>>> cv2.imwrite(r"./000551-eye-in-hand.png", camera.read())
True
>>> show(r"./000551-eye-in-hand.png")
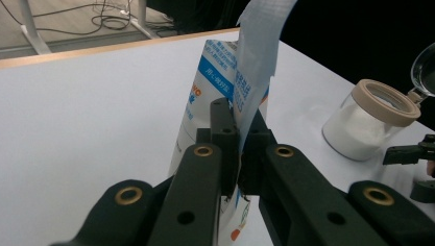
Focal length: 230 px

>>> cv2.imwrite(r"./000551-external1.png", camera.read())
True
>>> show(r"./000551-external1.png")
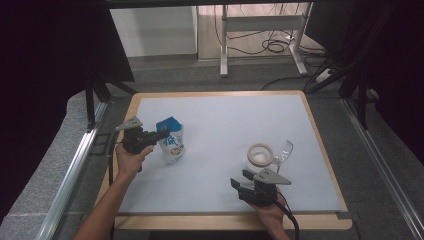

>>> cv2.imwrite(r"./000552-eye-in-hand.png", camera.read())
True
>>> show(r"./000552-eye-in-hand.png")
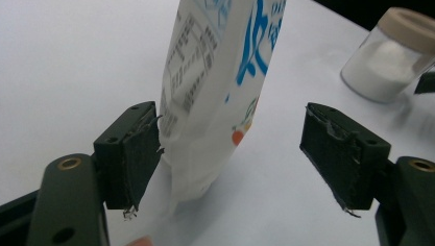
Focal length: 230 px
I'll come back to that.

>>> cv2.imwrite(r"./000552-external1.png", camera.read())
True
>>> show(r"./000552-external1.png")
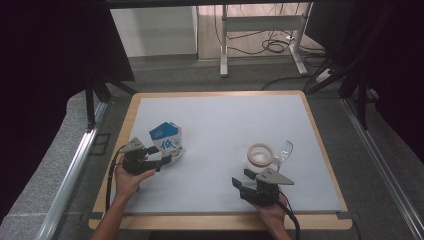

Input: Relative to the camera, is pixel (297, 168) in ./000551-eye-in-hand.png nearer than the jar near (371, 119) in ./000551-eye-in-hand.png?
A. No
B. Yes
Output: B. Yes
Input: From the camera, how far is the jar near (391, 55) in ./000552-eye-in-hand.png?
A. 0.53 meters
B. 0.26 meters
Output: B. 0.26 meters
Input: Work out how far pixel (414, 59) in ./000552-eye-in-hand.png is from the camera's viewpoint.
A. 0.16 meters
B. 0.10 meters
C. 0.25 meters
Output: C. 0.25 meters
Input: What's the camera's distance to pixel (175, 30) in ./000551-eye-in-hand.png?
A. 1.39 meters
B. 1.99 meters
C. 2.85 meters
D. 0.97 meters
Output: B. 1.99 meters
